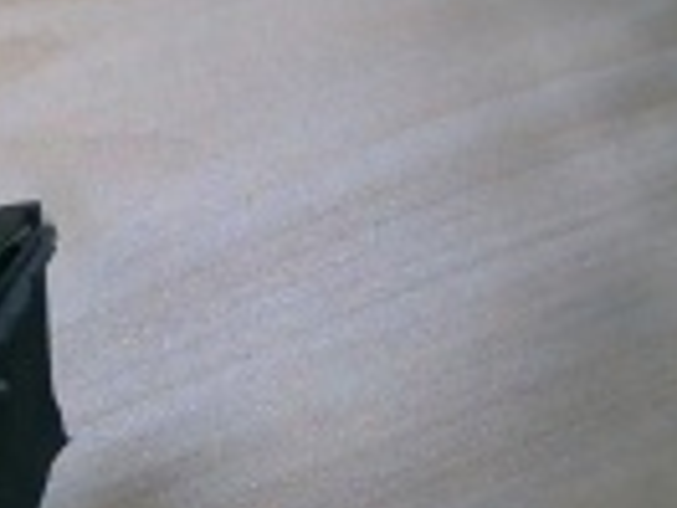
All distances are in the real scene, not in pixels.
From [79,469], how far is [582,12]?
0.089 meters

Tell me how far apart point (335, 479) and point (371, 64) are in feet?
0.183

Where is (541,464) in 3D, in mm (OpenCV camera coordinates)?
(22, 23, 125)

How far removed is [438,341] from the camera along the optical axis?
0.429 feet

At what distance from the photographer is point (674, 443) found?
12.7cm

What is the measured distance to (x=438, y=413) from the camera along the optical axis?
127mm

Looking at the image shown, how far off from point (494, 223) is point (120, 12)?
5.8 centimetres

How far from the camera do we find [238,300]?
13.2 cm

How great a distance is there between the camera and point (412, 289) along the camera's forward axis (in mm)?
133

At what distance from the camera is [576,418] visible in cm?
12.7

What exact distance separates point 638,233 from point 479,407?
0.031 metres

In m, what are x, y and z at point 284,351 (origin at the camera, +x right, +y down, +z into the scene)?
(-0.006, 0.011, 0.129)

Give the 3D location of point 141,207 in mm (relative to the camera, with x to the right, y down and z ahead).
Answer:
(-24, -6, 137)

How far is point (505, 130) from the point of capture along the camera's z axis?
144 millimetres

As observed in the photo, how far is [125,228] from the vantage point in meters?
0.135

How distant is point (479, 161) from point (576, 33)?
25 mm

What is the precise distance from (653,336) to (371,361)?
1.32 inches

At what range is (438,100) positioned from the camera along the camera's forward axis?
5.72 inches
